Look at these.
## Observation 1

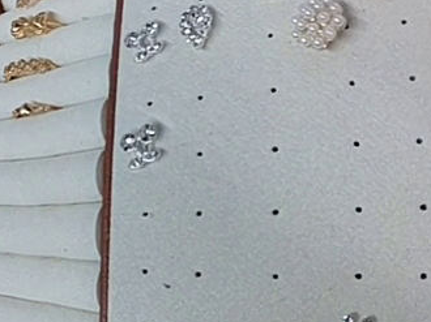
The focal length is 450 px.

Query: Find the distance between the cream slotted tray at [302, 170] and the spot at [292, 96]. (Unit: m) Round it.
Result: roughly 0.02 meters
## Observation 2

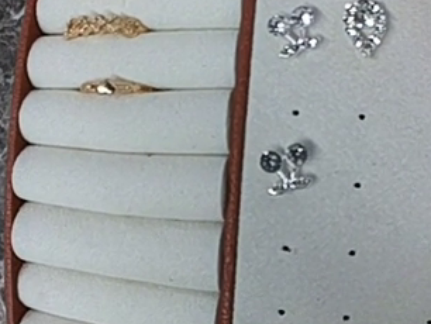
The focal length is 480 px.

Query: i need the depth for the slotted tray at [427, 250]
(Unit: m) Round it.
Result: roughly 0.09 meters
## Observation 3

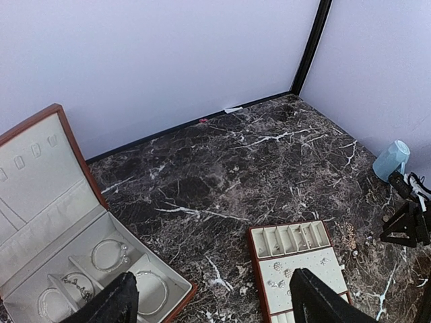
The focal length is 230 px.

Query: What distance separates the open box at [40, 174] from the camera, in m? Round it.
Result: roughly 0.23 meters
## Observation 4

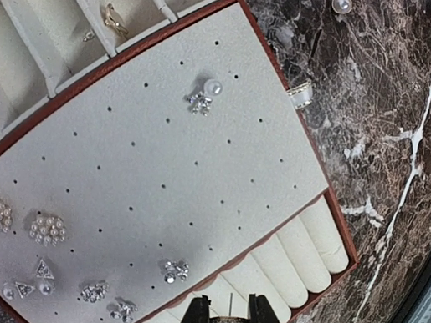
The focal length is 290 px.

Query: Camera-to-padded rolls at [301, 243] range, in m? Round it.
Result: roughly 0.13 meters
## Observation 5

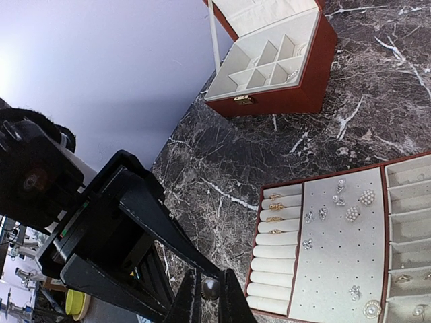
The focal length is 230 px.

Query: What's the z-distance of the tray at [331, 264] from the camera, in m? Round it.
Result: roughly 0.18 meters
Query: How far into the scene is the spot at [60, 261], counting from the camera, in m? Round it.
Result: roughly 0.12 meters
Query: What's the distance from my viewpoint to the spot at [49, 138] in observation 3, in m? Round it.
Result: roughly 0.23 meters
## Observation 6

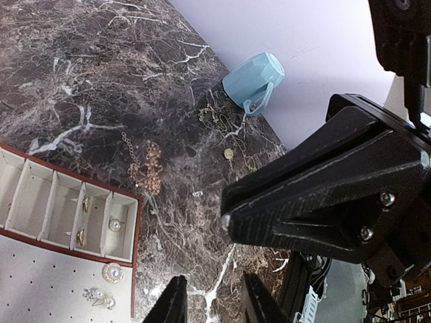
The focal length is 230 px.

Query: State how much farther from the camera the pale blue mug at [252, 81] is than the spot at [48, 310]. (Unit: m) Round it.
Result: roughly 0.31 meters
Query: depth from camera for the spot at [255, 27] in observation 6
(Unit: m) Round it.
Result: roughly 0.50 meters
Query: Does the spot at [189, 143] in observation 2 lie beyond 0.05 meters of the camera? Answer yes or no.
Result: yes
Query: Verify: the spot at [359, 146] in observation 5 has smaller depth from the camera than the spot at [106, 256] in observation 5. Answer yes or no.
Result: no
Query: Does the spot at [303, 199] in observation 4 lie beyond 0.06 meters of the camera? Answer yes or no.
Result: yes
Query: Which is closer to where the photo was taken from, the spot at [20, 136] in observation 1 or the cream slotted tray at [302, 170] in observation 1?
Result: the cream slotted tray at [302, 170] in observation 1
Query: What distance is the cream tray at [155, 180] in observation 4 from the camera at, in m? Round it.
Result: roughly 0.10 meters
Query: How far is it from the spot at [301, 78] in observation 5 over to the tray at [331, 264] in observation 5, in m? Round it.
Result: roughly 0.22 meters
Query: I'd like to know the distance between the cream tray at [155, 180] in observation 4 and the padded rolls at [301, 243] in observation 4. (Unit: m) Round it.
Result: roughly 0.08 meters
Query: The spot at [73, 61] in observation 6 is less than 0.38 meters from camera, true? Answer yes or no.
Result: yes
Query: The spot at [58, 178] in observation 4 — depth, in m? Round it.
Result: roughly 0.09 meters
